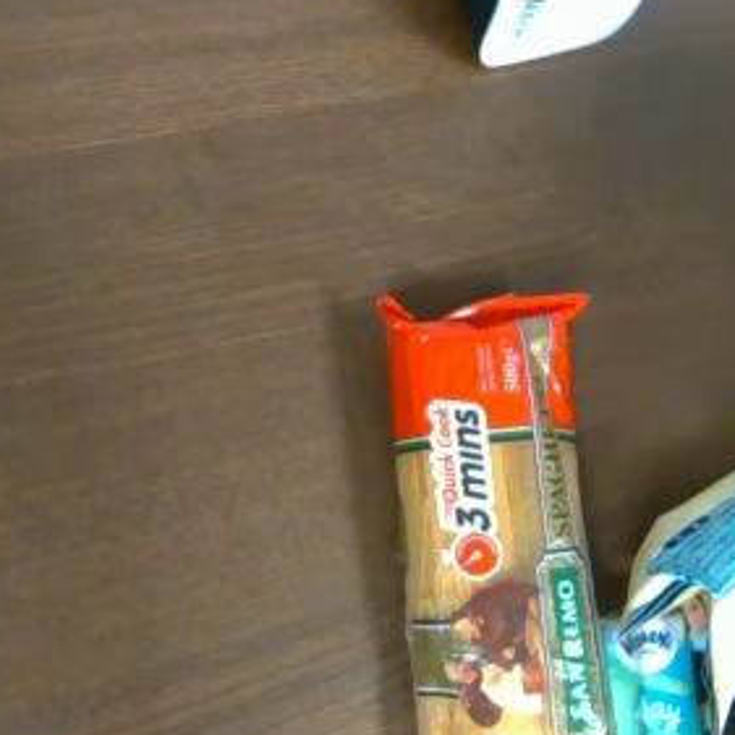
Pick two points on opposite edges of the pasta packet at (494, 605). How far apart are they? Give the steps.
Real size: about 7.8 cm
Endpoints: (409, 613), (591, 597)
Size in pixels = sqrt((591 - 409)^2 + (613 - 597)^2) = 183 px
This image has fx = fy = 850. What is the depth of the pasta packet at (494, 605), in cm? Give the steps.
Distance = focal length * real size / size in pixels = 850 * 7.8 / 183 = 36.2 cm
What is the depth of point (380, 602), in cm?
38.3
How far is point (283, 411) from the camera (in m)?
0.389
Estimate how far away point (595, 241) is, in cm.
43.3
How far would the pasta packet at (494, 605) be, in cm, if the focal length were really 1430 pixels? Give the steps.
Distance = focal length * real size / size in pixels = 1430 * 7.8 / 183 = 61.0 cm
